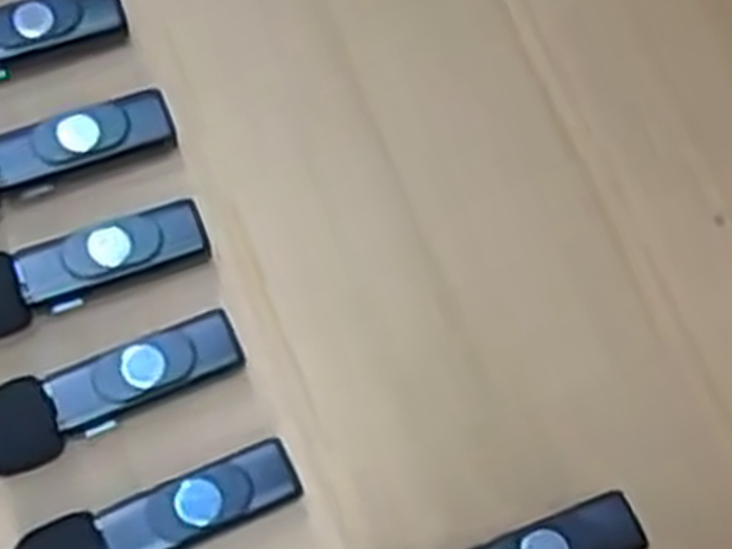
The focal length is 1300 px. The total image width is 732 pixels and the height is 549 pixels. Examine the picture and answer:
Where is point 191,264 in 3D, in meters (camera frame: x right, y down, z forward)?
(-0.042, -0.002, 0.313)

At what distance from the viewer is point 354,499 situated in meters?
0.302

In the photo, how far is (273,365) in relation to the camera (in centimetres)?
31.2

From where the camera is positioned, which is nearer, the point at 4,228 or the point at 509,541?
the point at 509,541

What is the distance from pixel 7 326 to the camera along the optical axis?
0.301m

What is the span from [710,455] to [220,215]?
5.06 inches

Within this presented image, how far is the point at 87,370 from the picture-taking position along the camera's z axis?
0.294 m

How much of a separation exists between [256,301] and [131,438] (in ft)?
0.147

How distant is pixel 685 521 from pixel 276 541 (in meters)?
0.091

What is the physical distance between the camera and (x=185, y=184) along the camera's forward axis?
0.323 metres

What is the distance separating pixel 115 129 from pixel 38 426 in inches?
2.95

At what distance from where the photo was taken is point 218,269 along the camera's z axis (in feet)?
1.034

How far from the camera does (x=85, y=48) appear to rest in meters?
0.330

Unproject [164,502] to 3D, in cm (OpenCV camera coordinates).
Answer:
(-4.4, 5.0, 28.4)

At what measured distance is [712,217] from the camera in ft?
1.072

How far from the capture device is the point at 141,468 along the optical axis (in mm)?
299

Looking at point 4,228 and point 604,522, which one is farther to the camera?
point 4,228

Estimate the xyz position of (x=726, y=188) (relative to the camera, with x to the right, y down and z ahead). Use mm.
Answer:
(90, -22, 330)

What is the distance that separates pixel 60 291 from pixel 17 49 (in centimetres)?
6.5
